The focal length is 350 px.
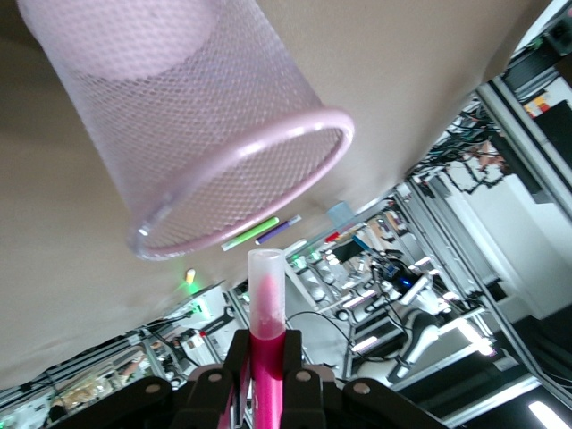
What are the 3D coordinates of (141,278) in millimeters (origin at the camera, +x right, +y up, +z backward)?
(-277, -113, -650)

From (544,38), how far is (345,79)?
49.6 centimetres

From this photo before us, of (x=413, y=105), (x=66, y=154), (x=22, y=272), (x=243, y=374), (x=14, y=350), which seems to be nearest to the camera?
(x=243, y=374)

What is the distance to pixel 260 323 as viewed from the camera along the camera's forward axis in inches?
5.61

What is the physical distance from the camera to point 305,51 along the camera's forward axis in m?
0.26

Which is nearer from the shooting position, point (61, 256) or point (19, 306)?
point (61, 256)

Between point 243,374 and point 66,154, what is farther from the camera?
point 66,154

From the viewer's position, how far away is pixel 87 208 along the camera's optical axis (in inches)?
11.38

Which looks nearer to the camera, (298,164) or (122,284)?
(298,164)

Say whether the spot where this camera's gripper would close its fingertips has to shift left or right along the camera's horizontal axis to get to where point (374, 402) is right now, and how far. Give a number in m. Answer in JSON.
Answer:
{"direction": "right", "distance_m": 0.035}

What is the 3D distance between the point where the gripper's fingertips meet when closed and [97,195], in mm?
202

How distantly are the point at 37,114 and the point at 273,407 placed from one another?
18.1 cm

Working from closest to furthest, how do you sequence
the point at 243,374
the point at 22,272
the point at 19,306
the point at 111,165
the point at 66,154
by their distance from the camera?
the point at 111,165, the point at 243,374, the point at 66,154, the point at 22,272, the point at 19,306

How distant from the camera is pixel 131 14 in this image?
0.342 feet

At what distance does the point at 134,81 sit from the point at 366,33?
240 mm

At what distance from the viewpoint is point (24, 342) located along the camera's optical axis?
59.6 centimetres

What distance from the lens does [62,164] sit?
0.22 m

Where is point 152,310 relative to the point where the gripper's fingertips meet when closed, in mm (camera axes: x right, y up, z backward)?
(-426, -233, -939)

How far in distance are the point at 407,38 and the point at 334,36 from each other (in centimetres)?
11.4

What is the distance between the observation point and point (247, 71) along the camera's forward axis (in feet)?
0.36

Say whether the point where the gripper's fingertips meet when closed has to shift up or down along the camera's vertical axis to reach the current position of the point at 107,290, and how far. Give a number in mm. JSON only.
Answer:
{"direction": "down", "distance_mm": 60}

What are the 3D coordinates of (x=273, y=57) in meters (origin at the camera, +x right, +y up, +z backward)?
(-0.005, 0.056, -0.120)

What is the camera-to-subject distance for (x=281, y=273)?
0.15 meters

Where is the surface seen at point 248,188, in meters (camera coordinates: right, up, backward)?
(-0.019, 0.014, -0.165)

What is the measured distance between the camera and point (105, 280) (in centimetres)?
51.9

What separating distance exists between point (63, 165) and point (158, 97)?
16.2 centimetres

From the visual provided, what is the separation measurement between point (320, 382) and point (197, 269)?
2.659ft
